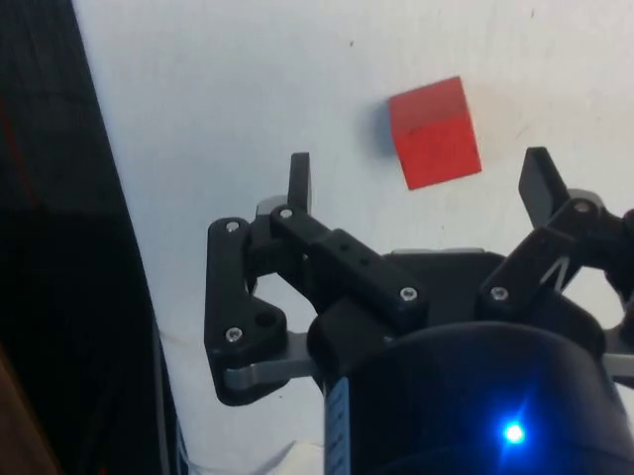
Q1. Could you check which is nearer to the camera, the red block at <435, 133> or point <151, 142>? Tell me briefly.
A1. Looks like the red block at <435, 133>.

Q2. Please tell me the depth of point <601, 73> as seen from the camera. Tell me briefly.
A2. Depth: 40.2 centimeters.

Q3. How far does point <76, 364> lie from the point of view of this shot? Tell me briefly.
A3. Roughly 121.2 centimeters from the viewpoint.

Q4. Which is nearest the camera out of point <524, 234> and point <336, 47>? Tell me briefly.
A4. Point <336, 47> is in front.

Q5. what is distance of point <413, 237> to the camera
Tell me briefly.
A5. 50.4 centimeters from the camera.

Q6. Say the depth of point <93, 40>. Tell me briefly.
A6. The camera is 41.0 centimeters from point <93, 40>.

Q7. Estimate, in the real 3D scene, the distance from the red block at <435, 133> to point <413, 237>. Tell me briefly.
A7. Roughly 13.9 centimeters in a straight line.

